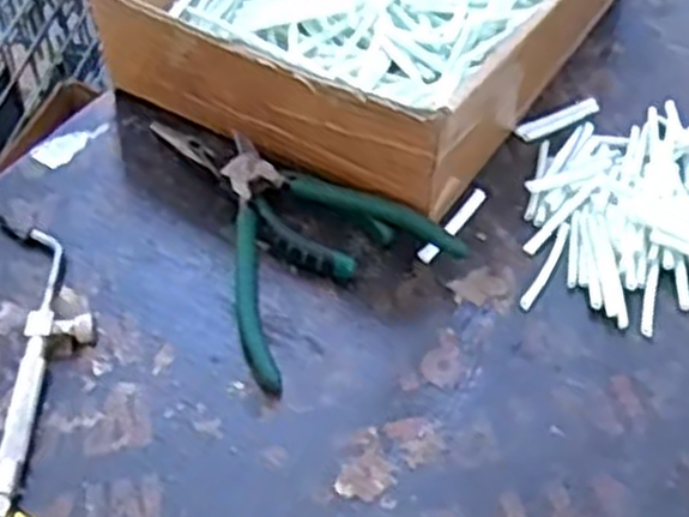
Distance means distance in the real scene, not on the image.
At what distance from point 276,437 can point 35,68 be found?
80.5 centimetres

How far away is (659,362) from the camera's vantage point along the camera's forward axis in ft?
1.553

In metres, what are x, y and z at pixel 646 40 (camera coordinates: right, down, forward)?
(0.213, -0.153, 0.647)

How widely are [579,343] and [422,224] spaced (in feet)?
0.333

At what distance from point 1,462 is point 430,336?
20.7 centimetres

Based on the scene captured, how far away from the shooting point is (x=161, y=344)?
47.9 cm

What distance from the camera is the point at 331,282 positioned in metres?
0.504

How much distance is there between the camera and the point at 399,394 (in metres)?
0.460

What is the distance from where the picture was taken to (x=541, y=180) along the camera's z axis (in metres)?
0.543

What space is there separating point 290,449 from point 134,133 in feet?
0.750

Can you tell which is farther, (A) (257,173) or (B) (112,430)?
(A) (257,173)

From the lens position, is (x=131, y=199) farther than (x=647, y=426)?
Yes

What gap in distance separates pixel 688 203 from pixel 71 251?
1.133 ft

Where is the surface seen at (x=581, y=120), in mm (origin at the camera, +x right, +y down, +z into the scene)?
(150, -87, 586)

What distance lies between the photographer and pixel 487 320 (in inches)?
19.36

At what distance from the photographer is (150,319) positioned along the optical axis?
0.489 m

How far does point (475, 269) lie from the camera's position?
20.11 inches

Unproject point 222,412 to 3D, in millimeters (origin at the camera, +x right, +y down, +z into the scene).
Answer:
(-57, 72, 456)

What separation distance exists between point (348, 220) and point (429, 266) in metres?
0.055

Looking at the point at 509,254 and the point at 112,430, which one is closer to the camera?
the point at 112,430

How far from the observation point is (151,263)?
0.510 meters
